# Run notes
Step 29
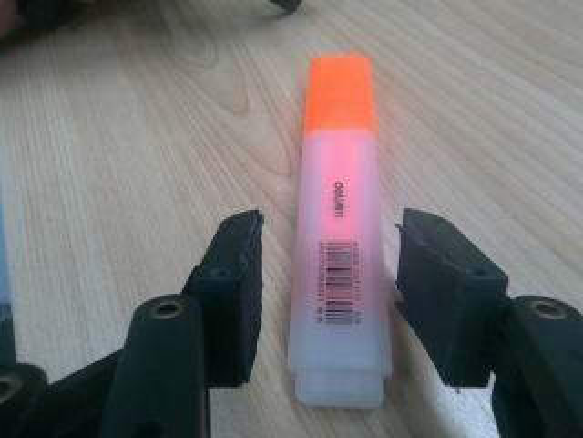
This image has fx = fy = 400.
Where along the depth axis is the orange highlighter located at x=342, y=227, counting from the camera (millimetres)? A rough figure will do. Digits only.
112
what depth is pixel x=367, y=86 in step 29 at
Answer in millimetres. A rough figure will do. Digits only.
146
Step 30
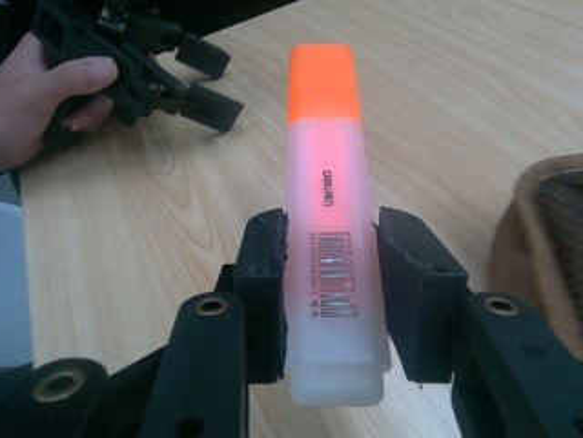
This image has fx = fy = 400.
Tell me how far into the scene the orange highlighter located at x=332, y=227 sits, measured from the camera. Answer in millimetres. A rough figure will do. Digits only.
93
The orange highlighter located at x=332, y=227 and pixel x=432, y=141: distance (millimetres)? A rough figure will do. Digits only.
183
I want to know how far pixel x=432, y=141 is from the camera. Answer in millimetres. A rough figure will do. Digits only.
249
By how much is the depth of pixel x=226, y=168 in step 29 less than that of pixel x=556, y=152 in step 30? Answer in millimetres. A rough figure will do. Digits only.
78
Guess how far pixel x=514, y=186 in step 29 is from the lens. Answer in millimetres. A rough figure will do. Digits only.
130
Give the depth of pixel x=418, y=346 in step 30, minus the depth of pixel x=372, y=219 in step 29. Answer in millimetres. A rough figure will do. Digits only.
-38
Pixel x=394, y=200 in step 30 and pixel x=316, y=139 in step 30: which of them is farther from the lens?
pixel x=394, y=200 in step 30
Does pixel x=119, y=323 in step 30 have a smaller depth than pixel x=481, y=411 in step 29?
no
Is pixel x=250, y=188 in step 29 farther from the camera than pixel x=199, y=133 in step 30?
no
